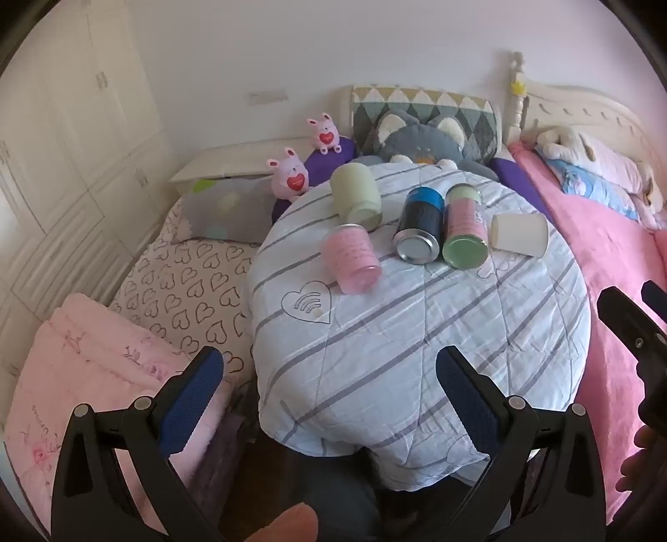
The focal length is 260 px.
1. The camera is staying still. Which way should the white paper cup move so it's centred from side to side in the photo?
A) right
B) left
B) left
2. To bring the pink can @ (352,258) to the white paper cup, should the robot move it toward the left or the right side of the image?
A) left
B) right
B) right
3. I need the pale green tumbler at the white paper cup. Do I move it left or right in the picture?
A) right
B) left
A) right
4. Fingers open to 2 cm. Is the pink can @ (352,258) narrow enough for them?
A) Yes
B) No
B) No
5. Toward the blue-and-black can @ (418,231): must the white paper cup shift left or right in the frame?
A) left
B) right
A) left
